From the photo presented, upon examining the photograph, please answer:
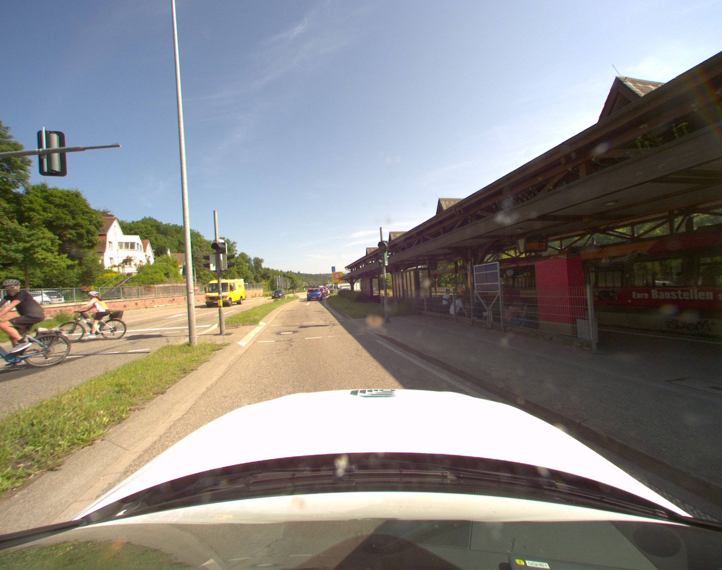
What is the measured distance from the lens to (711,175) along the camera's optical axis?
167 inches

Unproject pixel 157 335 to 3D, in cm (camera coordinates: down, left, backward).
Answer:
(189, 770, -1077)

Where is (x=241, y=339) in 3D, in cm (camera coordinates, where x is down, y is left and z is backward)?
(170, 375, -889)

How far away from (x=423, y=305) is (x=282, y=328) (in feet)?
20.6

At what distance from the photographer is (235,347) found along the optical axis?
7.27m

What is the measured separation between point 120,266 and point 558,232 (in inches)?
1913

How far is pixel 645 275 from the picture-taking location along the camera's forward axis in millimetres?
13535

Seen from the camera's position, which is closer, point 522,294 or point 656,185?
point 656,185

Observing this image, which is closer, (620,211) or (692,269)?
(620,211)

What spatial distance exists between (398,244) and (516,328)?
14884mm

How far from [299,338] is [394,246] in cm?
1411

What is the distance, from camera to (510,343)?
6421mm

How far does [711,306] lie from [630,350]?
9101 mm

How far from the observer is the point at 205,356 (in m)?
6.02

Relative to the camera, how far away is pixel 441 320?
10639 millimetres

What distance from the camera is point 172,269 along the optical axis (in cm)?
4590

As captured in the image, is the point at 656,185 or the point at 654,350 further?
the point at 654,350

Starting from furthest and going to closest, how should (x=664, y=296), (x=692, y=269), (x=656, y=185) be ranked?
(x=664, y=296) → (x=692, y=269) → (x=656, y=185)

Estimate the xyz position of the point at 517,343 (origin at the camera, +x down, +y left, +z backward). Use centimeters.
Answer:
(135, -366, -634)

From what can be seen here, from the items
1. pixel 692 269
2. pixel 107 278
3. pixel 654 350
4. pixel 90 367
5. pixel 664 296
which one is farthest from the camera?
pixel 107 278

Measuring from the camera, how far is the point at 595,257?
13.9 meters

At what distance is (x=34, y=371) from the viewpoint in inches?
238

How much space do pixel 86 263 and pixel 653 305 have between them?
1876 inches
